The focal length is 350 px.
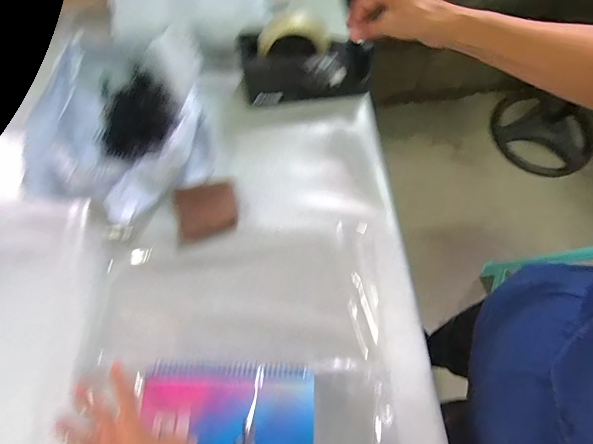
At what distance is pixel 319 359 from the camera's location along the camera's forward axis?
0.45 metres

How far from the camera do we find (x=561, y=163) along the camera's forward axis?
147.2cm

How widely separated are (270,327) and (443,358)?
1.834 ft

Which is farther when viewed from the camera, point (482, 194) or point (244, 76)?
point (482, 194)

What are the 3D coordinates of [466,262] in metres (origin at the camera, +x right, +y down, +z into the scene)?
(0.703, 0.168, 1.438)

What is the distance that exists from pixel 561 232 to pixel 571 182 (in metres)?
0.21

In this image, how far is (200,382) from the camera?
40.0 cm

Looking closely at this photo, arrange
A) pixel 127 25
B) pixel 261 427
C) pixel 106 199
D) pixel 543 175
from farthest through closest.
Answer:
pixel 543 175 → pixel 127 25 → pixel 106 199 → pixel 261 427

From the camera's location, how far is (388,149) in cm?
153.2

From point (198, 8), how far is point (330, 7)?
0.30 m

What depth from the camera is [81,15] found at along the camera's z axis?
0.59 m

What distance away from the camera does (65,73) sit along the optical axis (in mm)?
494

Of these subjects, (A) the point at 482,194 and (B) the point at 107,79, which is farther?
(A) the point at 482,194

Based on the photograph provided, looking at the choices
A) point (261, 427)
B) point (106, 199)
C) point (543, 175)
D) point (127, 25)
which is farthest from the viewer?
point (543, 175)

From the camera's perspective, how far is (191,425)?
0.39m

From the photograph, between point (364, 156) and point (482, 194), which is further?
point (482, 194)

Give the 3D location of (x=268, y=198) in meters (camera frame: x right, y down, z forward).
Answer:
(-0.043, -0.036, 0.534)

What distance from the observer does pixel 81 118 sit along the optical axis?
1.835 feet

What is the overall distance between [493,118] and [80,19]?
151.4cm

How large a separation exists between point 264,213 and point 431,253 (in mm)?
1119

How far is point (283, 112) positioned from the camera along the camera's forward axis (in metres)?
0.58

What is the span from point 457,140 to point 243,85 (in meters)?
1.25

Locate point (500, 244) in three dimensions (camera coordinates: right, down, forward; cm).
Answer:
(85.7, 9.6, 146.1)
